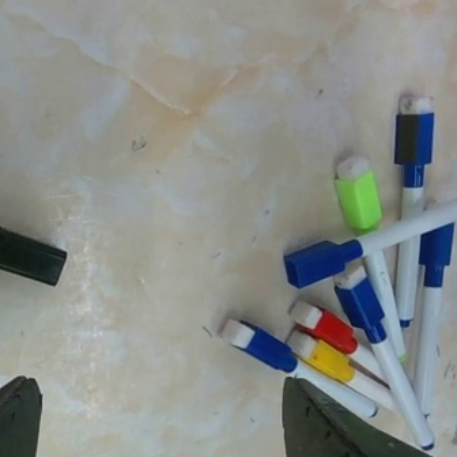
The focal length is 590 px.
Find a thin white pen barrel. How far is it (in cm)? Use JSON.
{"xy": [392, 367], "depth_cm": 28.9}
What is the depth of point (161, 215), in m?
0.226
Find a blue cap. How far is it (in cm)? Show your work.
Pixel: (320, 261)
Endpoints: (286, 274), (360, 246)
Size in pixels = sqrt((360 - 286)^2 + (274 - 246)^2) = 79 px
Physical size ≈ 3.6 cm
Distance from the camera = focal length * physical size / size in pixels = 590 * 3.6 / 79 = 26.9 cm
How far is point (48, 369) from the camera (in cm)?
22.1
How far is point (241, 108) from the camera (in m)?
0.229
